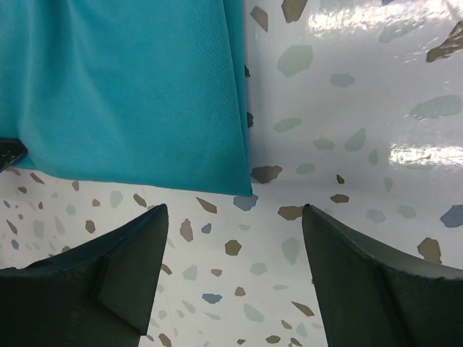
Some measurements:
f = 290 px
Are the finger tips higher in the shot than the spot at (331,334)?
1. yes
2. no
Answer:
1.
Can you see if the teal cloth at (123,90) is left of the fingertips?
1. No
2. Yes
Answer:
2.
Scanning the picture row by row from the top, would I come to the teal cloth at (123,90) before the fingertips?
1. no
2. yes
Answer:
2.
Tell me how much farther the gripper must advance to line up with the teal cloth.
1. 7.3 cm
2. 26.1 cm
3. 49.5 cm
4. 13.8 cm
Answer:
1.
